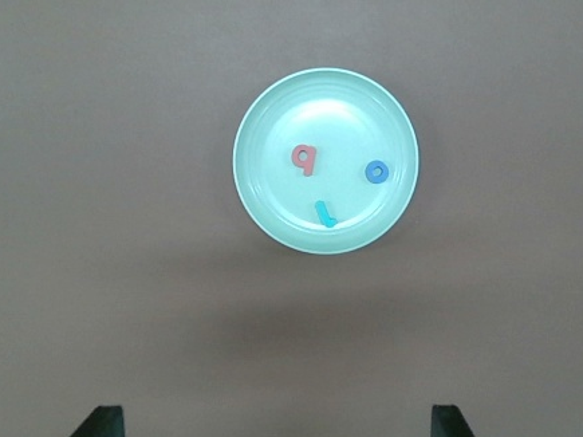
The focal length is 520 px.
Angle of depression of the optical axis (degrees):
80
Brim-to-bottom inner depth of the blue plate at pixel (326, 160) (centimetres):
1.9
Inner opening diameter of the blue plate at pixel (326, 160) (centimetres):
18.6
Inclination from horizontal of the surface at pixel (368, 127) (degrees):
4
